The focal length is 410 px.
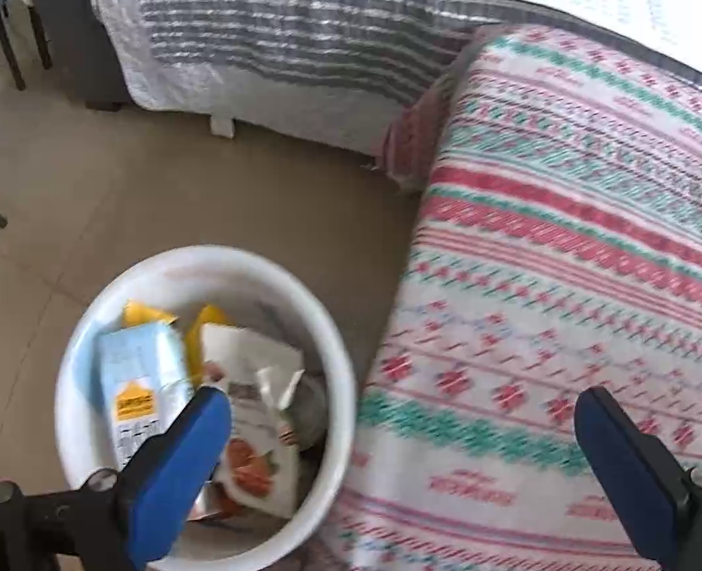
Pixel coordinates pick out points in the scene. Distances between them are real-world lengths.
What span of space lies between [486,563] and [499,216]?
186mm

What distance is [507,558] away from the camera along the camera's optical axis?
0.492 feet

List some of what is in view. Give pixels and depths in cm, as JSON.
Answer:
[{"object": "white trash bin", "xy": [331, 363], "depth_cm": 20.3}, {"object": "light blue carton", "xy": [140, 383], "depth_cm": 21.8}]

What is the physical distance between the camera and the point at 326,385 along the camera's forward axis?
20.0cm

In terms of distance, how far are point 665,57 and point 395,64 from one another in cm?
29.4

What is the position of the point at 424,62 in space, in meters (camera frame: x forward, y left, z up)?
(0.397, -0.074, 0.241)

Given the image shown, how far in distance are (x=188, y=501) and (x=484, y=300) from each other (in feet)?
0.556

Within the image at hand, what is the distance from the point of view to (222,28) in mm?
447

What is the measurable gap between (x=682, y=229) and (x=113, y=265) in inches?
28.44

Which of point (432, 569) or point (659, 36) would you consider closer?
point (432, 569)

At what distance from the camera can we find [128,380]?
0.218 meters

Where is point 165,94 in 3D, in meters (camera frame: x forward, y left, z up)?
(0.593, 0.321, 0.313)

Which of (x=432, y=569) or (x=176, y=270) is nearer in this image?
(x=432, y=569)

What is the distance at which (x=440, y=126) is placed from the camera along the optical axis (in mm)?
408

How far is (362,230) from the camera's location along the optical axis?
597 millimetres

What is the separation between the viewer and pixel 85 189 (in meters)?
0.666

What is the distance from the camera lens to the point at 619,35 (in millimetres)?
270

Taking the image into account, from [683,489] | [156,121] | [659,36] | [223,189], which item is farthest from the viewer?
[156,121]
